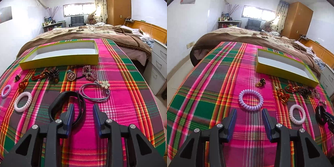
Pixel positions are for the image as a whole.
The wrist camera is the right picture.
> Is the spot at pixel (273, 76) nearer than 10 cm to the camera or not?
no
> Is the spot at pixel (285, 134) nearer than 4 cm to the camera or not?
no
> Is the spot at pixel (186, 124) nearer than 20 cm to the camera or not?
yes
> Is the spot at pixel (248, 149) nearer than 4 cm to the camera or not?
no
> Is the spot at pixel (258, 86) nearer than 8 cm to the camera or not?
no
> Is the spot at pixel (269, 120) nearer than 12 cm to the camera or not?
yes
